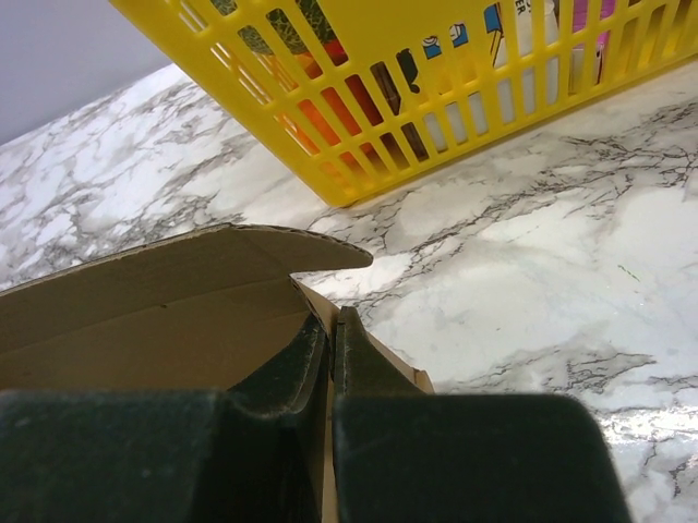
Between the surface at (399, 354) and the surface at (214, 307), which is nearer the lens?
surface at (214, 307)

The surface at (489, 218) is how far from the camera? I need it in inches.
11.1

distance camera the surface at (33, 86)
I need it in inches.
25.1

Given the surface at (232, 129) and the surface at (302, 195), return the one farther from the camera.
surface at (232, 129)

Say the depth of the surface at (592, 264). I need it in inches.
9.5

